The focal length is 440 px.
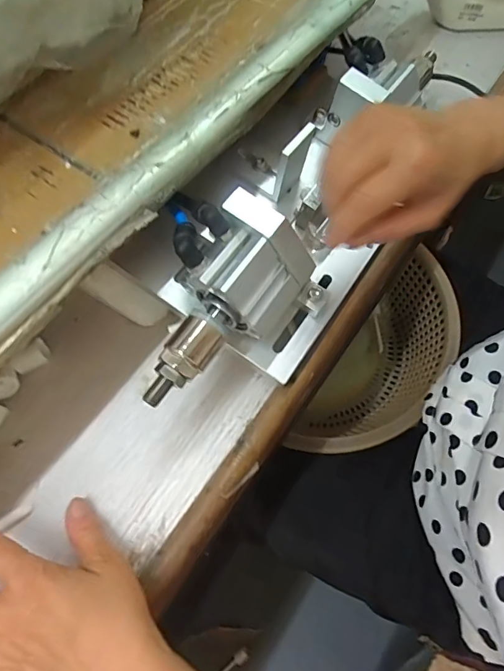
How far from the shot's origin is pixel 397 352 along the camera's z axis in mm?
615

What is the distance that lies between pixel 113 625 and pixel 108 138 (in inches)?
11.43

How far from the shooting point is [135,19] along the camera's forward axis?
326 millimetres

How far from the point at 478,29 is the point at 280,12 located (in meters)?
0.279

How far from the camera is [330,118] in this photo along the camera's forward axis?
351 millimetres

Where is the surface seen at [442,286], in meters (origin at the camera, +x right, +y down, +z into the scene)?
(0.236, -0.064, 0.514)

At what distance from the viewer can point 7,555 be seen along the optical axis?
0.281 meters

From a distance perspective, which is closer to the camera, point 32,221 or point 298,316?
point 32,221

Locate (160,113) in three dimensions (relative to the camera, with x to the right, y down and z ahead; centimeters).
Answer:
(-6.2, -15.9, 30.6)

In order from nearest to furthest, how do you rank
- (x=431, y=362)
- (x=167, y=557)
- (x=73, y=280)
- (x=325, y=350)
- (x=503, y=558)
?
(x=503, y=558) < (x=73, y=280) < (x=167, y=557) < (x=325, y=350) < (x=431, y=362)

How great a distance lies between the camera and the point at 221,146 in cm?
30.6

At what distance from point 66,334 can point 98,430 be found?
84 millimetres

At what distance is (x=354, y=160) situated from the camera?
8.74 inches

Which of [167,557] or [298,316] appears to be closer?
[167,557]

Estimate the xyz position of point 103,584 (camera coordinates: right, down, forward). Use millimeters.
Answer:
(-80, 136, 274)

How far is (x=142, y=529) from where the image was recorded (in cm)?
31.7

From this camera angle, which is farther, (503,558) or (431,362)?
(431,362)

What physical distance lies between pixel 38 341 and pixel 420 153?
307 millimetres

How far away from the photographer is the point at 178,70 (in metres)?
0.321

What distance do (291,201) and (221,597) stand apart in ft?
2.654

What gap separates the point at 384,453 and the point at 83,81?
0.435 m

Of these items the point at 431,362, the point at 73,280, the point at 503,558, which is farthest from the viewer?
the point at 431,362

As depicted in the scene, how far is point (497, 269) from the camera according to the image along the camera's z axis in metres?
1.176
